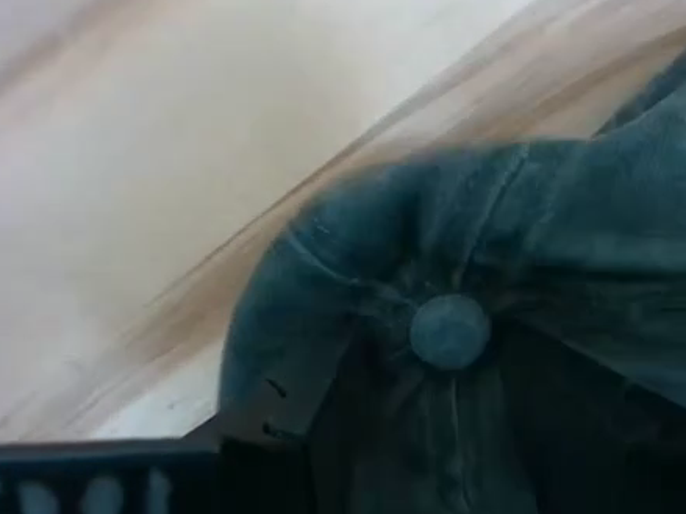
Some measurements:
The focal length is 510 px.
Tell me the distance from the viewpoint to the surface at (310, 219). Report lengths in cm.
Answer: The z-distance from the camera to the surface at (310, 219) is 11 centimeters.
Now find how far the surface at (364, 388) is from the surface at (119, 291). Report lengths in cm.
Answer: The segment joining the surface at (119, 291) and the surface at (364, 388) has a length of 7 centimeters.
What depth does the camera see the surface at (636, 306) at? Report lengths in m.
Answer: Seen from the camera, the surface at (636, 306) lies at a depth of 0.10 meters.
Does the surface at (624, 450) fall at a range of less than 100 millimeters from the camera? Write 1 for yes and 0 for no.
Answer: 1
